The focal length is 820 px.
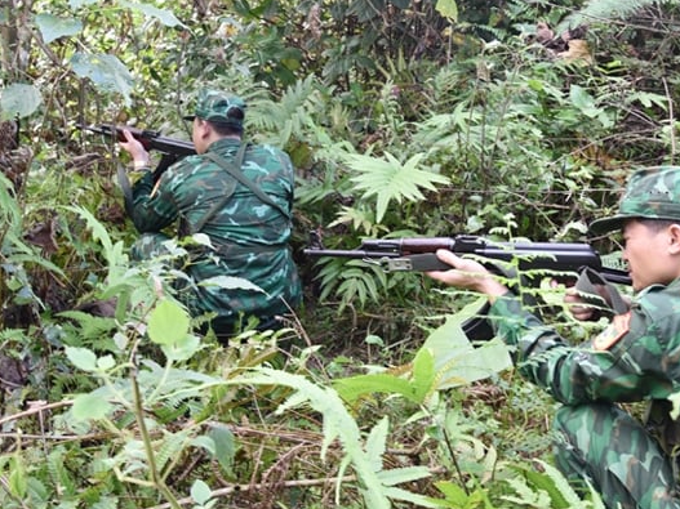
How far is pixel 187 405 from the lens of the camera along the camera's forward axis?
2.90m

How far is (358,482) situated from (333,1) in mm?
5203

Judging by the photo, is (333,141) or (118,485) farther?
(333,141)

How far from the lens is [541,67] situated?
233 inches

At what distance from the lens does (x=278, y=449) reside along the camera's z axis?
2885mm

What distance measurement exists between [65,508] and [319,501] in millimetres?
826

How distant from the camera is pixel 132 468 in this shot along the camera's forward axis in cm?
219

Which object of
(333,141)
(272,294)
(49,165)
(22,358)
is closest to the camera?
(22,358)

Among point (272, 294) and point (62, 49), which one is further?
point (272, 294)

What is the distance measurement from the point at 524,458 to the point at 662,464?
63 cm

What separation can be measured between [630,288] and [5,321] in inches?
108

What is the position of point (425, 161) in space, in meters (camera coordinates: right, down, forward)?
(0.59, -0.65, 5.65)

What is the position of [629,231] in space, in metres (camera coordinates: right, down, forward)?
(1.04, -0.08, 2.87)

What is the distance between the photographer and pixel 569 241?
17.0 ft

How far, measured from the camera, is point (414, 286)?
211 inches

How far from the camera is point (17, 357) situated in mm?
3227

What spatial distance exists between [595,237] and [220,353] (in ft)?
8.63

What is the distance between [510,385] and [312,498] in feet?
3.80

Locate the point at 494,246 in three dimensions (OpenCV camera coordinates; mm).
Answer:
(689, -34, 3601)

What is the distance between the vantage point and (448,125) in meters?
5.73

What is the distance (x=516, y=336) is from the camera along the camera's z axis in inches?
122

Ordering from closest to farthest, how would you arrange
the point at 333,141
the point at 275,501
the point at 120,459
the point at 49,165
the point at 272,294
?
the point at 120,459
the point at 275,501
the point at 49,165
the point at 272,294
the point at 333,141
